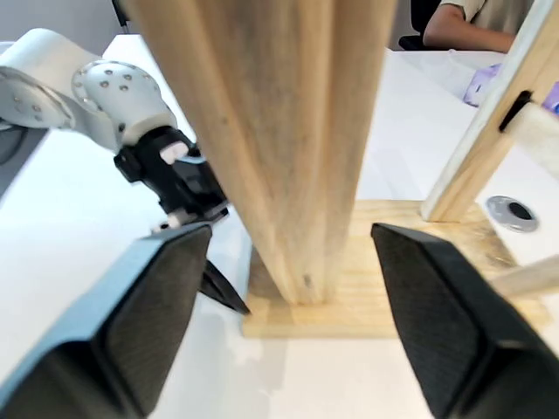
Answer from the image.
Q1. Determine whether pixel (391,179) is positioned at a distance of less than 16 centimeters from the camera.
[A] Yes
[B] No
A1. B

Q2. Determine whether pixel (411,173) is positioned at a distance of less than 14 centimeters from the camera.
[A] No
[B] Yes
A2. A

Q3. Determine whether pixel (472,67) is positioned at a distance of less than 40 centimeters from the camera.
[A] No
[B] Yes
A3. A

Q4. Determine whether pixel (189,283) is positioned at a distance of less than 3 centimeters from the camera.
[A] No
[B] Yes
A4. A

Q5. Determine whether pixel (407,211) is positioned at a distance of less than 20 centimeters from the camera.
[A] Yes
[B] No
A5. B

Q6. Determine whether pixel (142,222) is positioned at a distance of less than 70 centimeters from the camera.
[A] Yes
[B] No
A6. A

